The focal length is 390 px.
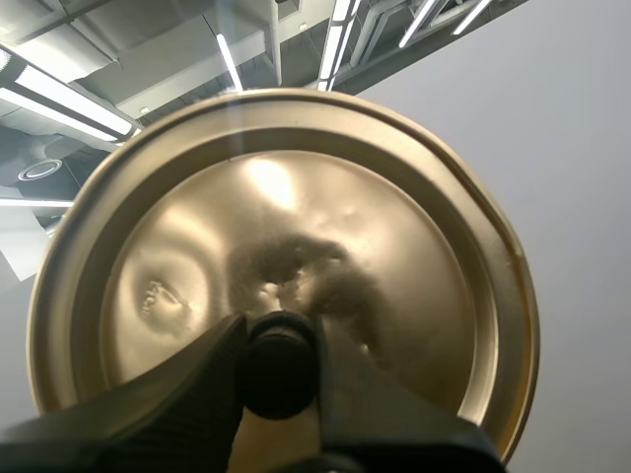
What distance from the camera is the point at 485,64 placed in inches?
20.61

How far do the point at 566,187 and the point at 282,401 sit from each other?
0.508 m

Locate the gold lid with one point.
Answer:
(297, 197)

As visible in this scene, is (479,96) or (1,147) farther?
(1,147)

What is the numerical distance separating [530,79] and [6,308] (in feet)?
2.419

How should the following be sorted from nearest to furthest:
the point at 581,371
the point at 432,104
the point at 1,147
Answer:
1. the point at 581,371
2. the point at 432,104
3. the point at 1,147

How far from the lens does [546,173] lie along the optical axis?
19.38 inches

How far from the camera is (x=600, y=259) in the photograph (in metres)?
0.466

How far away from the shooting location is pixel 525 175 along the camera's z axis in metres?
0.495

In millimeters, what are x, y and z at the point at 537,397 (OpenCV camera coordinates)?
(250, 192, 438)

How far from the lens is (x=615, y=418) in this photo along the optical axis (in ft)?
1.449

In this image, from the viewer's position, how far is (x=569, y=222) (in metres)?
0.479

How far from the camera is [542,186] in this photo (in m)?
0.490

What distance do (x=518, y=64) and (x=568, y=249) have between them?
258 mm

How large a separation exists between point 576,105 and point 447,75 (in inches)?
6.80

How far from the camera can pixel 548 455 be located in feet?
1.436

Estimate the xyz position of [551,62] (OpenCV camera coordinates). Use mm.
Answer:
(313, -229, 516)

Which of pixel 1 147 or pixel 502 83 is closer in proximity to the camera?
pixel 502 83
